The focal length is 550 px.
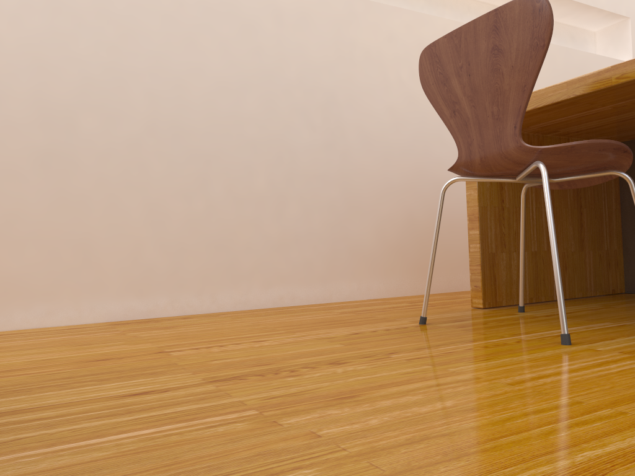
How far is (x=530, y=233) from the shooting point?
5.87ft

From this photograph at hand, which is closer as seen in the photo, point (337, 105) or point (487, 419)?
point (487, 419)

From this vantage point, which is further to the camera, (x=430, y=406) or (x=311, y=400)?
(x=311, y=400)

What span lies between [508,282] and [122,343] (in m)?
1.16

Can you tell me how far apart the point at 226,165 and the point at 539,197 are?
1.06 metres

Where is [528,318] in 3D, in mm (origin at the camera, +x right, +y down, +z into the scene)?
(543, 208, 1413)

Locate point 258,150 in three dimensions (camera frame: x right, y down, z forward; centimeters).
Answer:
(-21, -31, 196)

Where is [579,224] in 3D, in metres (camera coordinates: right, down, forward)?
(0.91, -0.05, 1.91)

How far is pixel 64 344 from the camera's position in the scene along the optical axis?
1260mm

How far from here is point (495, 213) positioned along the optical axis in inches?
67.5

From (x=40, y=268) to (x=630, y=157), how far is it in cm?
158

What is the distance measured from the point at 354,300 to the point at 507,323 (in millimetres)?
845

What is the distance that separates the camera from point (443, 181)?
2.38 metres

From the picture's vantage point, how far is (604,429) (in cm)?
55

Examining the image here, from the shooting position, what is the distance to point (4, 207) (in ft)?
5.14

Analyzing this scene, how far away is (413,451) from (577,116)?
140 cm

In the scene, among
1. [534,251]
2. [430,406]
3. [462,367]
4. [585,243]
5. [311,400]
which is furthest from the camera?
[585,243]

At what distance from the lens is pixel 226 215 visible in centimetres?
189

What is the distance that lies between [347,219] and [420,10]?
1209mm

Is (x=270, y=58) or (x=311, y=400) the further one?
(x=270, y=58)

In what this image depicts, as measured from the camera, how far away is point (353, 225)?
215cm

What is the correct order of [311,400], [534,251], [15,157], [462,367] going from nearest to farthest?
1. [311,400]
2. [462,367]
3. [15,157]
4. [534,251]

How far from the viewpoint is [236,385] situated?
31.2 inches
